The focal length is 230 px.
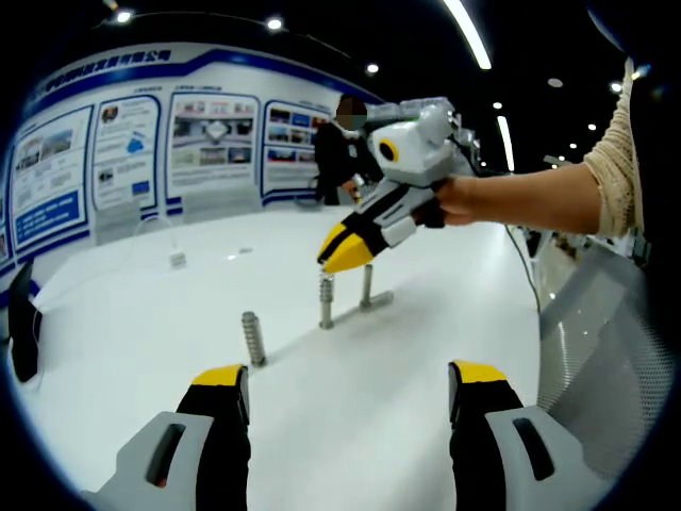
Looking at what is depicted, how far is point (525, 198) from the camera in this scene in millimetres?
186

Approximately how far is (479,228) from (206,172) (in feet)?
7.17

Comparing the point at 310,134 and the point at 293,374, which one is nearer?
the point at 293,374

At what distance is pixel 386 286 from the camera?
1.203 ft

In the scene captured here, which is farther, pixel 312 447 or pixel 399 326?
pixel 399 326

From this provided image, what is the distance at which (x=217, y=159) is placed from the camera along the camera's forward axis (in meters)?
1.73

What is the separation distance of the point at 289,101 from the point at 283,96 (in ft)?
0.34

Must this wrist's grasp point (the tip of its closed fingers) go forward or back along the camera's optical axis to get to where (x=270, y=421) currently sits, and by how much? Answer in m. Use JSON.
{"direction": "forward", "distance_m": 0.019}

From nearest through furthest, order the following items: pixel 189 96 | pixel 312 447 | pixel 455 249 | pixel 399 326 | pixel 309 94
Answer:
pixel 312 447
pixel 399 326
pixel 455 249
pixel 189 96
pixel 309 94

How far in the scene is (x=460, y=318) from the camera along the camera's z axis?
0.28 metres

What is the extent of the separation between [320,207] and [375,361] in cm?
104.8

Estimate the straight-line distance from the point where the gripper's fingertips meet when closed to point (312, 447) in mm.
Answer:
76

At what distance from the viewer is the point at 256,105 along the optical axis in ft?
5.91

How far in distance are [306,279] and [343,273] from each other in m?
0.07

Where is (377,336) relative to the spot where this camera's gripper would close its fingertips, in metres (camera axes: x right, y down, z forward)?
(0.034, 0.028, 0.130)

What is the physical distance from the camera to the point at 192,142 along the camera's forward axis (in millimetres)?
1479

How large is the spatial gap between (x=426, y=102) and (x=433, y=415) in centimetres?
286.4

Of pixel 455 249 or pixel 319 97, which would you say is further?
pixel 319 97

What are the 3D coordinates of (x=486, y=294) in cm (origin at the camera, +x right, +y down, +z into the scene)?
(25.5, 6.0, 34.4)

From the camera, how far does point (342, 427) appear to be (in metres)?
0.14

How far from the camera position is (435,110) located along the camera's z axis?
170 millimetres

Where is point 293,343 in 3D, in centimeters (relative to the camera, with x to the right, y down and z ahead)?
(-5.5, 8.8, 22.7)

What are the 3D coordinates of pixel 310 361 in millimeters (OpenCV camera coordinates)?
(-33, 98, 204)

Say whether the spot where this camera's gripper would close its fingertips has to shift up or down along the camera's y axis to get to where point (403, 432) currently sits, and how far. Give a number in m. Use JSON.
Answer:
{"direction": "down", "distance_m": 0.070}

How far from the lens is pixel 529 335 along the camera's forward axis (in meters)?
0.22

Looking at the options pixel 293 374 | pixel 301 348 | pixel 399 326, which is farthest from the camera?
pixel 399 326

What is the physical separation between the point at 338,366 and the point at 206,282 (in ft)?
0.92
